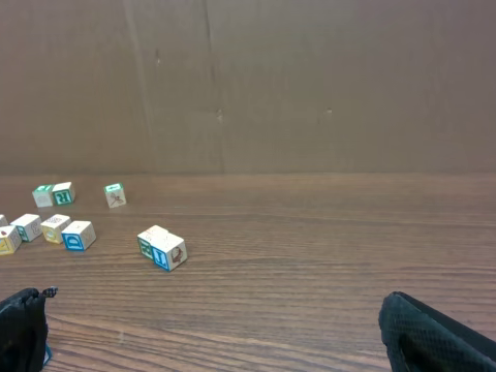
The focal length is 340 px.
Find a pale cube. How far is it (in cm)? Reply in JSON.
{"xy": [28, 223], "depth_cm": 50.0}
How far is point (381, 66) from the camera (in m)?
0.520
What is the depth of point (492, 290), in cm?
32.3
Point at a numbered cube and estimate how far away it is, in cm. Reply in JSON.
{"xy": [4, 239], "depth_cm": 47.0}
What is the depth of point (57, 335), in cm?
33.6
